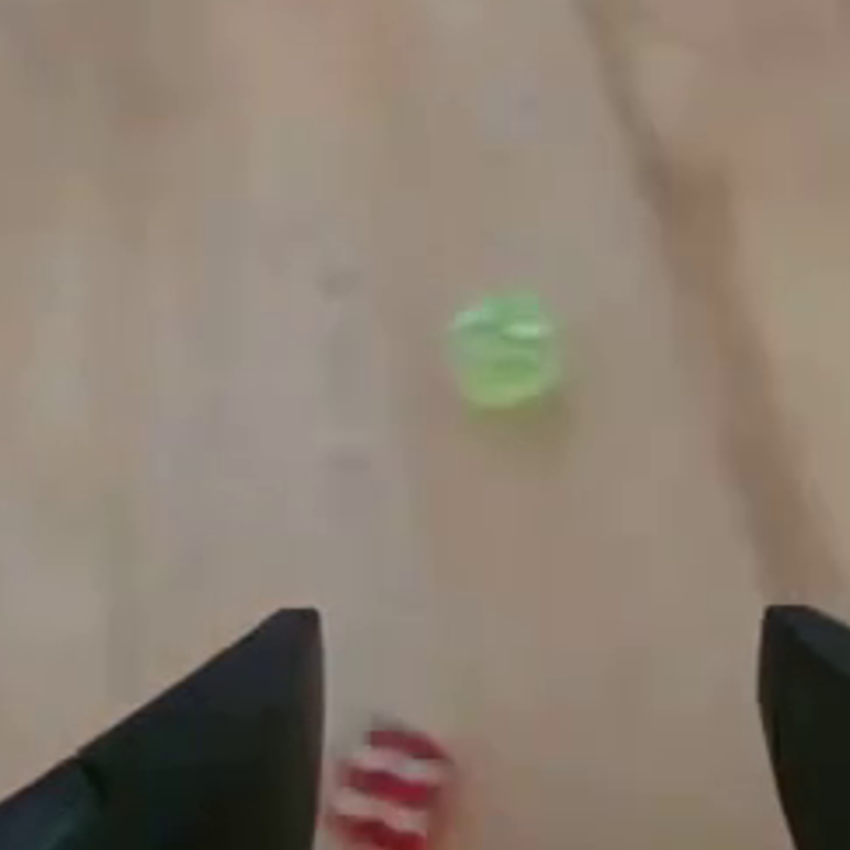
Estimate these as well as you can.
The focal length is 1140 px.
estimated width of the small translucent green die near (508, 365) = 0.7 inches
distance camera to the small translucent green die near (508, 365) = 6.8 inches
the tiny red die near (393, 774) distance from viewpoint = 5.9 inches
